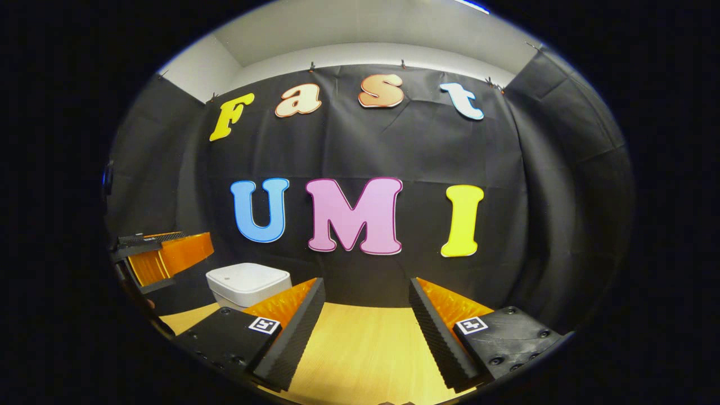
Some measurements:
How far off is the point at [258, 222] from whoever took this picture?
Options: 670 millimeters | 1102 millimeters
670 millimeters
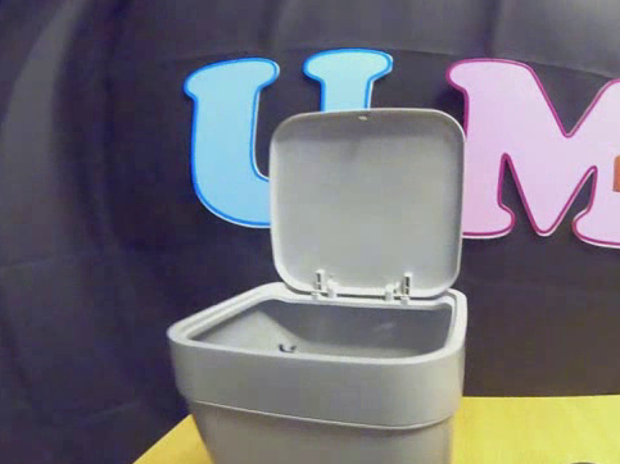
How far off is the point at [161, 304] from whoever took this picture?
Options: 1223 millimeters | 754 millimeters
754 millimeters
